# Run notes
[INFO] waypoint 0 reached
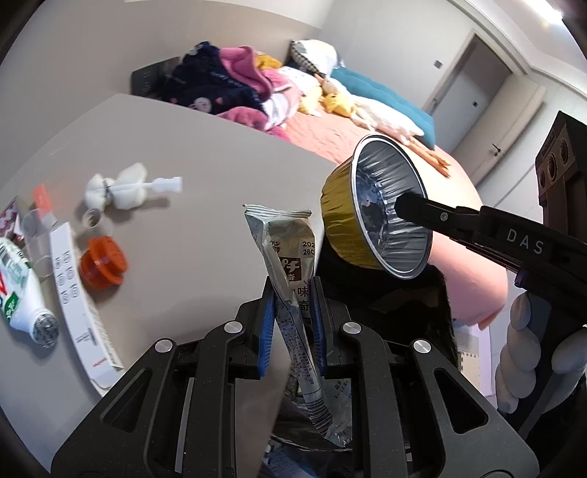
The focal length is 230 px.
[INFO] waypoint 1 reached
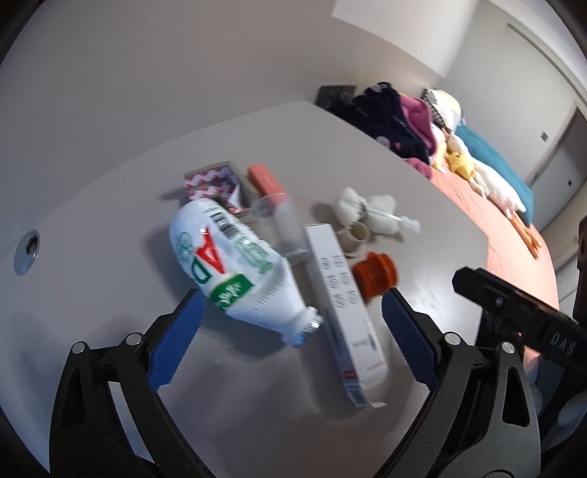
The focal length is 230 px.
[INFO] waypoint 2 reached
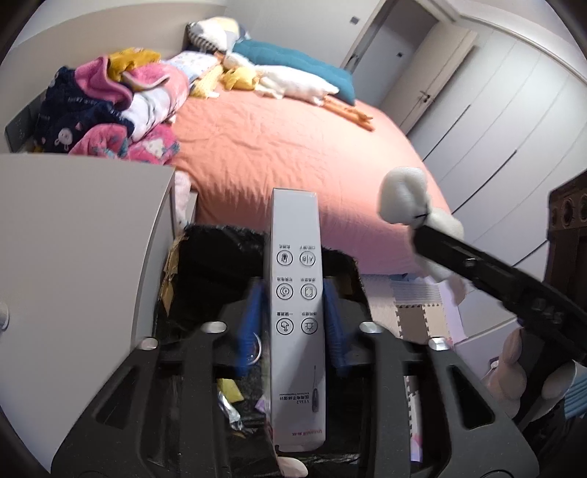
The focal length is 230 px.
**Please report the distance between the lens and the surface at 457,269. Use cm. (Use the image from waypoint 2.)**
Close to 10.0 cm.

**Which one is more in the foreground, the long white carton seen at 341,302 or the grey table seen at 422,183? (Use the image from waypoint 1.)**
The nearer one is the long white carton.

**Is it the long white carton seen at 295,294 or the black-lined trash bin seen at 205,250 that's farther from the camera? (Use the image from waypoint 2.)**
The farther one is the black-lined trash bin.

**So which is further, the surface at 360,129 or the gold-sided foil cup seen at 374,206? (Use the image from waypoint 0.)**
The surface at 360,129, by depth.

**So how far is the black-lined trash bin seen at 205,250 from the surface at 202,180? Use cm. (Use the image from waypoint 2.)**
Straight line: 37.1 cm.

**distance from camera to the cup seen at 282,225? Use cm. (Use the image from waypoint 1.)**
Its depth is about 21.3 cm.

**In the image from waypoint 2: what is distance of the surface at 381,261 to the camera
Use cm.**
The camera is 108.1 cm from the surface at 381,261.

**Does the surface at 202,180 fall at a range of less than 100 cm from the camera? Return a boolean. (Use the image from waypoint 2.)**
true

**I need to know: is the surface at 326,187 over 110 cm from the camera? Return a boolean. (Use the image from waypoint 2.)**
false

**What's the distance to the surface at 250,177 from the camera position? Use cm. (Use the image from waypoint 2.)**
It's 72.8 cm away.

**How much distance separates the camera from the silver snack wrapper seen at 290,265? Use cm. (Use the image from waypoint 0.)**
I'd say 10.6 cm.

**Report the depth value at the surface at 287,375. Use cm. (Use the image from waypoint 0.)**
About 15.9 cm.

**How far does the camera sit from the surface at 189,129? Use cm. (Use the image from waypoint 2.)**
72.8 cm, roughly.

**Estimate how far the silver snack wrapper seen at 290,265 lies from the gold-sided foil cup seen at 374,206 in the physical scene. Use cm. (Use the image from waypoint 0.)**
That's roughly 7.8 cm.

